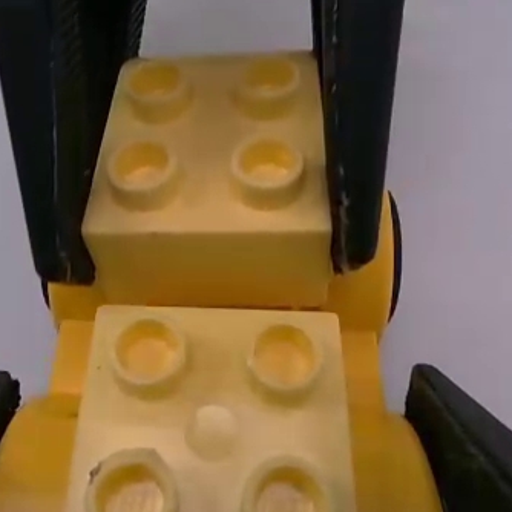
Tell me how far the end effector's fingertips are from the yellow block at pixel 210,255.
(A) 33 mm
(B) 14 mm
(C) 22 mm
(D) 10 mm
(A) 33 mm
